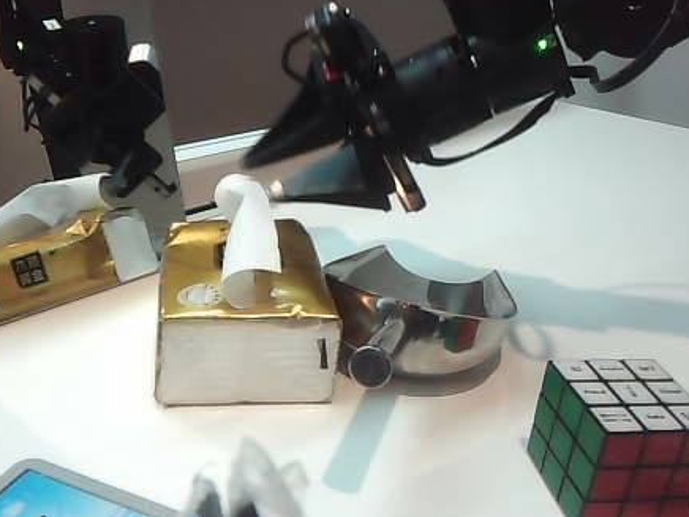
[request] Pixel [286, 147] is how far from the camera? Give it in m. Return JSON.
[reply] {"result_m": 0.436}
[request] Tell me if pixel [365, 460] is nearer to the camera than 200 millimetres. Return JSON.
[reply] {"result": false}
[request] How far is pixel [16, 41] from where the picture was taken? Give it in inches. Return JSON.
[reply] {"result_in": 17.5}
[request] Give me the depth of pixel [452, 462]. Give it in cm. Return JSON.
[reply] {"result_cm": 37.7}
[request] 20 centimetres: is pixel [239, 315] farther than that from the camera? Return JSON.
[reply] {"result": true}
